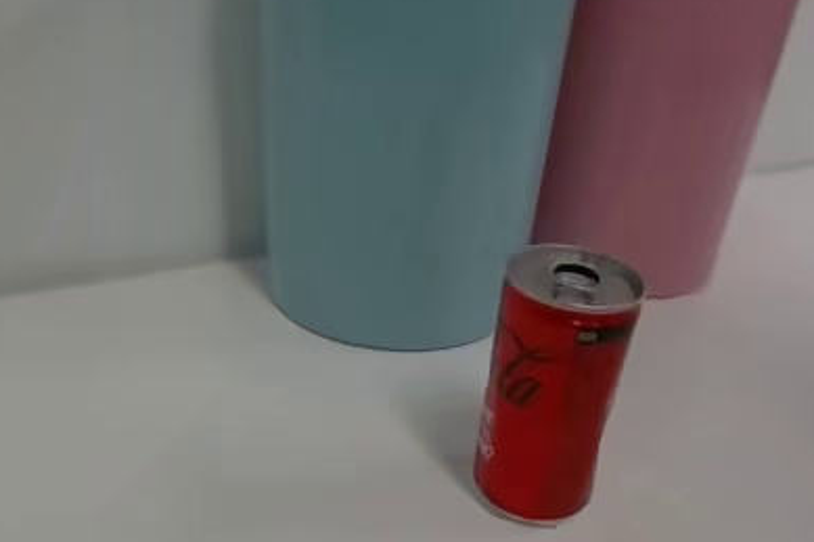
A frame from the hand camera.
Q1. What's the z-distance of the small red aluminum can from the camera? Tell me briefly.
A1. Estimated at 11.7 inches.

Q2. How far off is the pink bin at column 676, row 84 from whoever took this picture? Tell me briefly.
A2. About 17.7 inches.

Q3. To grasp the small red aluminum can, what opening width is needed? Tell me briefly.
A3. About 1.8 inches across.

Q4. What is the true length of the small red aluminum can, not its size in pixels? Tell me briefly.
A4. I'd guess 4.3 inches.

